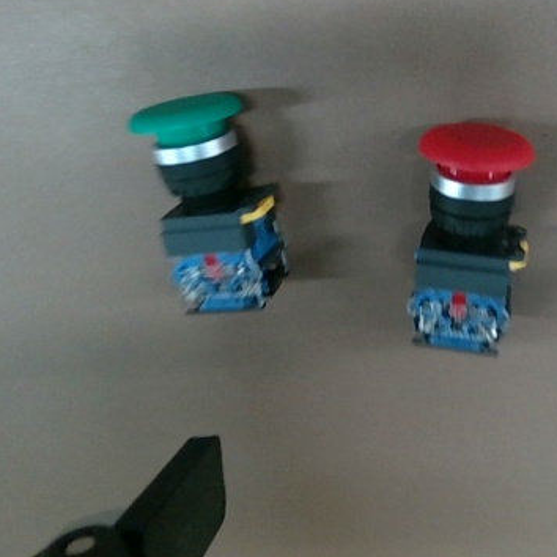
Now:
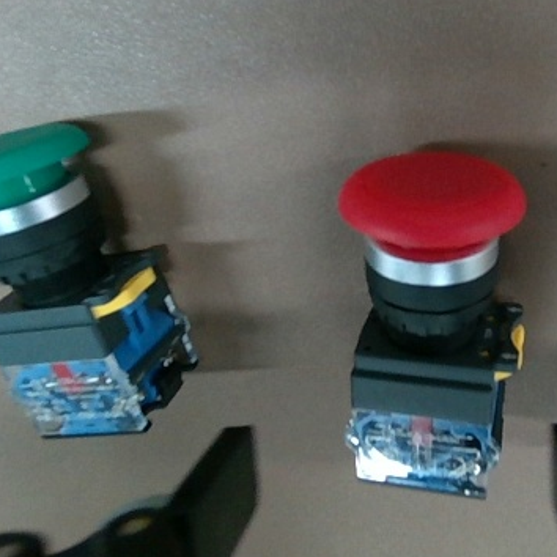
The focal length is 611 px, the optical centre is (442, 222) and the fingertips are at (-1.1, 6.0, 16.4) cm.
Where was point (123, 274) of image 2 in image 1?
[254, 198]
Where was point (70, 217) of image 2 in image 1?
[227, 155]
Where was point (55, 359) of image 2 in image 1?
[208, 251]
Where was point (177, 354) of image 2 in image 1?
[277, 263]
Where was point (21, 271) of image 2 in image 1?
[196, 187]
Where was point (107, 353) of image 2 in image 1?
[247, 247]
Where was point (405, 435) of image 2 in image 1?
[447, 308]
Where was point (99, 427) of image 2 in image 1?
[230, 305]
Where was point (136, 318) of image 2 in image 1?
[259, 230]
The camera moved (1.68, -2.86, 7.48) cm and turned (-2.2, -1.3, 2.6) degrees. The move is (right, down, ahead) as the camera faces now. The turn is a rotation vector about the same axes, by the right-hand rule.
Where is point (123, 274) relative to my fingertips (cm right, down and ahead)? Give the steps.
Match in image 1: (254, 198)
Lens distortion: small
Without the rotation = (254, 198) rotated by (2.2, 1.3, -2.6) degrees = (267, 183)
Parallax in x = 267 - 123 = 144 px
Pixels from centre = 267 - 442 = -175 px
Depth = (focal length * move right - pixels from centre * move ahead) / parallax = (611 * 1.68 - (-175) * 7.48) / 144 = (1026.48 - (-1309)) / 144 = 2335.48 / 144 = 16.2 cm
Right of the camera = (x - centre x) * depth / focal length = (123 - 442) * 16.2 / 611 = -8.5 cm
Down from the camera = (y - centre y) * depth / focal length = (274 - 222) * 16.2 / 611 = 1.4 cm
Offset = (right, down, depth) - fingertips = (-8.5, 1.4, 16.2) - (-1.1, 6.0, 16.4) = (-7.4, -4.6, -0.2) cm
If I closed now, would that point be between the fingertips? no
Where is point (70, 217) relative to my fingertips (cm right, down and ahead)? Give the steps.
Match in image 1: (227, 155)
Lens distortion: small
Without the rotation = (227, 155) rotated by (2.2, 1.3, -2.6) degrees = (238, 141)
Parallax in x = 238 - 70 = 168 px
Pixels from centre = 238 - 442 = -204 px
Depth = (focal length * move right - pixels from centre * move ahead) / parallax = (611 * 1.68 - (-204) * 7.48) / 168 = (1026.48 - (-1525.92)) / 168 = 2552.4 / 168 = 15.2 cm
Right of the camera = (x - centre x) * depth / focal length = (70 - 442) * 15.2 / 611 = -9.3 cm
Down from the camera = (y - centre y) * depth / focal length = (217 - 222) * 15.2 / 611 = -0.1 cm
Offset = (right, down, depth) - fingertips = (-9.3, -0.1, 15.2) - (-1.1, 6.0, 16.4) = (-8.2, -6.1, -1.2) cm
If I closed now, would that point be between the fingertips? no
